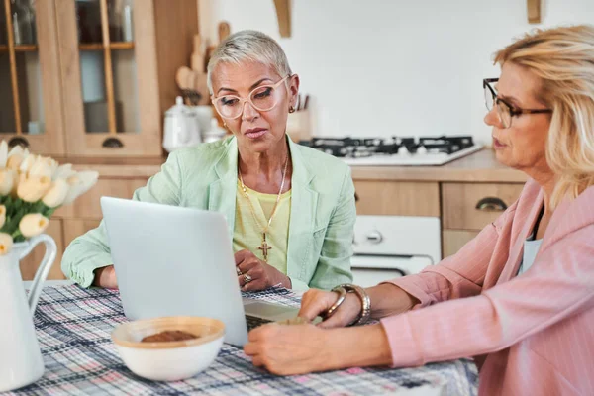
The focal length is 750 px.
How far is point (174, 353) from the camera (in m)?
1.037
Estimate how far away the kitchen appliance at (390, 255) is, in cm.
272.5
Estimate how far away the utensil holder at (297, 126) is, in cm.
325.6
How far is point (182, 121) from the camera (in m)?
3.184
